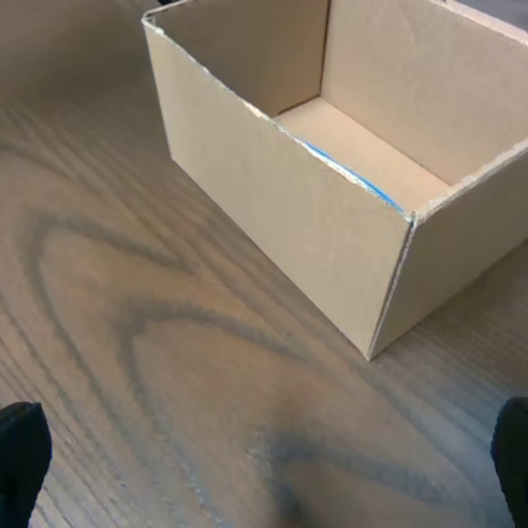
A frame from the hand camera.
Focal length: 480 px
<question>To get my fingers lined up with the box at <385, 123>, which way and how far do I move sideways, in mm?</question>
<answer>From here, 81 millimeters to the right.</answer>
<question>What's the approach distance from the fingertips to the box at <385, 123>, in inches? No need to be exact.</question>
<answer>Something like 11 inches.</answer>
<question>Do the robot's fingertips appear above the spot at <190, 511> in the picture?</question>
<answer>Yes.</answer>
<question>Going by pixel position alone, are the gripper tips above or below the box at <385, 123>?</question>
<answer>In the image, the gripper tips are below the box at <385, 123>.</answer>
